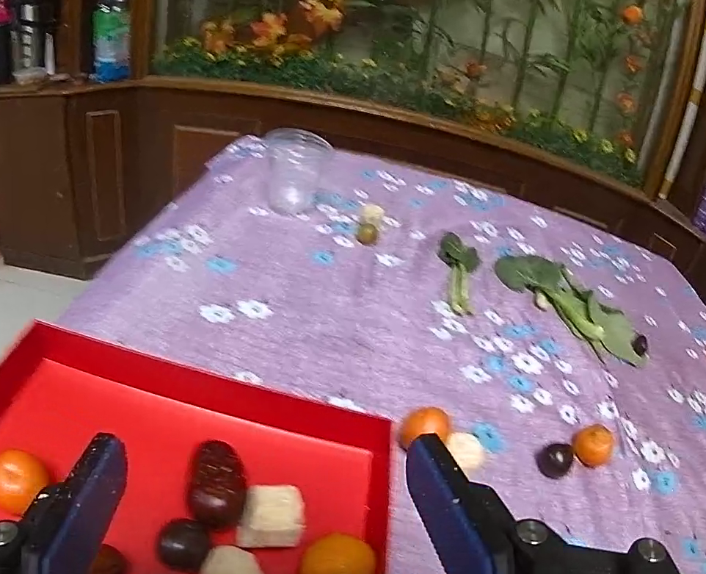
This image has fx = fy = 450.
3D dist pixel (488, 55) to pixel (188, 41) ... 95.5cm
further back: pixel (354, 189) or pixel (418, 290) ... pixel (354, 189)
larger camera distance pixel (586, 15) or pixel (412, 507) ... pixel (586, 15)
